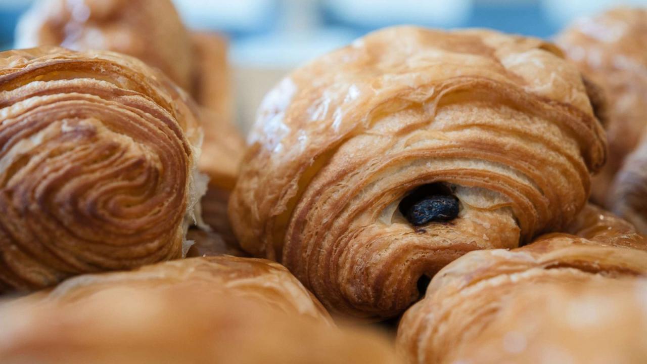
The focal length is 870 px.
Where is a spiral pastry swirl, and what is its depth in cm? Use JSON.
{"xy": [410, 153], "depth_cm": 19.2}
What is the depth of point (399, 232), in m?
0.192
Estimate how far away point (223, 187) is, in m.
0.251
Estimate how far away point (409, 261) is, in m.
0.191
